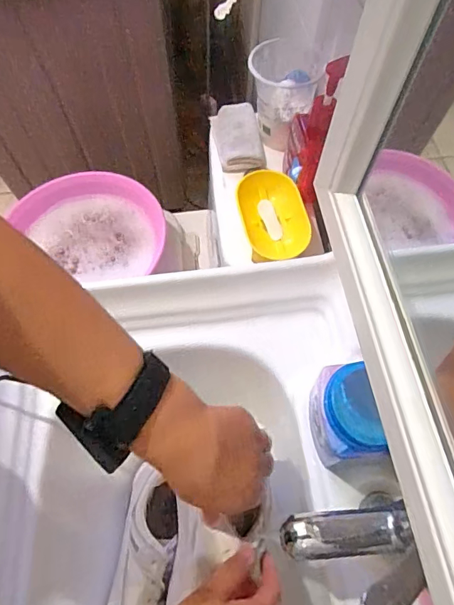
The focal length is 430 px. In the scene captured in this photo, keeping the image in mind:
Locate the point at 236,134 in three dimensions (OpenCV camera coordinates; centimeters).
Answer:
(1.8, -30.7, 73.3)

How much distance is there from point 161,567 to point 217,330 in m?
0.253

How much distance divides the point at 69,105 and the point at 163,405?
1.196m

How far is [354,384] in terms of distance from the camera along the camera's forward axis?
0.420m

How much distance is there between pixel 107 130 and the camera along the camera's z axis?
1375 millimetres

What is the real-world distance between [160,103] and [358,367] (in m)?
1.157

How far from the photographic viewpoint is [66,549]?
0.547 m

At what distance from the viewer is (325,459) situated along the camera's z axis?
49.6 centimetres

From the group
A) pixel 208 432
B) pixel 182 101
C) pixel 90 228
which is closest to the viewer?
pixel 208 432

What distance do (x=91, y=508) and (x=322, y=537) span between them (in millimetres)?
322

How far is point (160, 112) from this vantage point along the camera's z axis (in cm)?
131.8

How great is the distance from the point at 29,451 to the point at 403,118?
105.7 centimetres

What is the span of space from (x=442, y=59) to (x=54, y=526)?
42.90 inches

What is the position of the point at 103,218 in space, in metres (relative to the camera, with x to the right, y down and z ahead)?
(-0.265, -0.192, 0.929)

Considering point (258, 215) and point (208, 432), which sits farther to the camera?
point (258, 215)

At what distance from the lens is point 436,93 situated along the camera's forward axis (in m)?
0.962

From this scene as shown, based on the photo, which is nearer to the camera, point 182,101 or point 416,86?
point 416,86

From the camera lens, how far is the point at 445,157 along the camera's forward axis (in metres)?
1.798

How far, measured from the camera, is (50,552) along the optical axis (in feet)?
1.733

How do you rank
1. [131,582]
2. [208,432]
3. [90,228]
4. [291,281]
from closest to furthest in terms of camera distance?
1. [208,432]
2. [131,582]
3. [291,281]
4. [90,228]

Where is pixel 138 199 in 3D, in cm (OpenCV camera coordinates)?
(-19.2, -23.5, 92.4)

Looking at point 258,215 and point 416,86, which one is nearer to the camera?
point 258,215

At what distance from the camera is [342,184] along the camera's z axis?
0.252 meters
